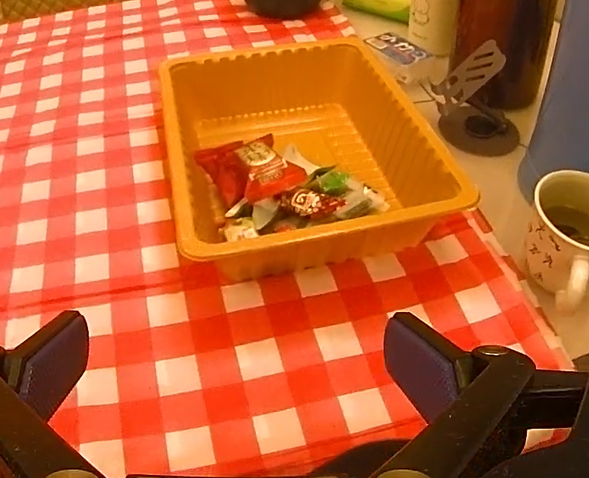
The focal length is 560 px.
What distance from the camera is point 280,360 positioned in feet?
1.235

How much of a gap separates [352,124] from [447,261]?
19.6cm

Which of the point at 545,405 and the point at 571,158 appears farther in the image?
the point at 571,158

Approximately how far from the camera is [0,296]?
403 millimetres

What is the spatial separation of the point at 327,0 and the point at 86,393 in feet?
2.192

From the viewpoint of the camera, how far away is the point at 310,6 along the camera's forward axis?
74.8cm

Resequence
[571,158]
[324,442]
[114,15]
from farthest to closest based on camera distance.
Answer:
[114,15]
[571,158]
[324,442]

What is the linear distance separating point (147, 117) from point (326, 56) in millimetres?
200

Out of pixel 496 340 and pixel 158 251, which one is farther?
pixel 158 251

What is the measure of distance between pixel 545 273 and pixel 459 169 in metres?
0.103

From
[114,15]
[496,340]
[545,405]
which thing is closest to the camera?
[545,405]

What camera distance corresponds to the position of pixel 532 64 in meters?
0.564

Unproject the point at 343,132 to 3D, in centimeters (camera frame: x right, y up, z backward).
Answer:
(4.9, 10.5, -55.8)

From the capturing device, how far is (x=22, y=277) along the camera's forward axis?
420mm

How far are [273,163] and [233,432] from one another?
20.5 cm

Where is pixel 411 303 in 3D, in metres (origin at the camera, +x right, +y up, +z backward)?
(0.087, -0.048, -0.412)

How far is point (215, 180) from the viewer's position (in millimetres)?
472

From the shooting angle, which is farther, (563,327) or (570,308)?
(563,327)

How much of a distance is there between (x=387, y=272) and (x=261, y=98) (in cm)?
24.3

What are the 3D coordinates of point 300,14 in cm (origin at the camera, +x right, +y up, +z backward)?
(1.3, 31.1, -74.6)

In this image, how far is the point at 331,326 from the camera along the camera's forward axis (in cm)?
39.7

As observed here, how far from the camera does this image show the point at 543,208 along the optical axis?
42.2 centimetres

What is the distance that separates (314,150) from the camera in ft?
1.771
